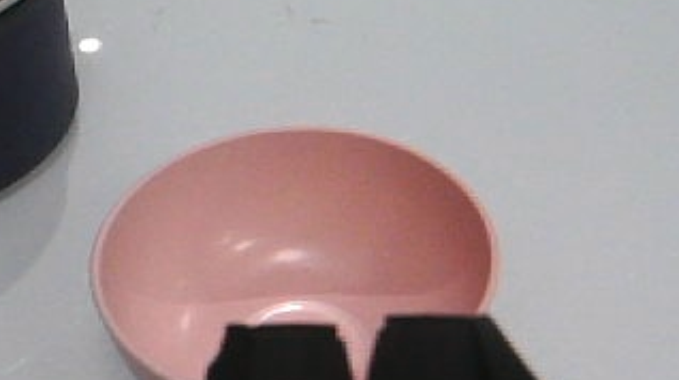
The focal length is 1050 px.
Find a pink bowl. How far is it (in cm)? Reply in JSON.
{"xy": [329, 227], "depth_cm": 40.9}
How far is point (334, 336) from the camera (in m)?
0.11
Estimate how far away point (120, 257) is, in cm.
35.9
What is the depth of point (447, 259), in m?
0.38
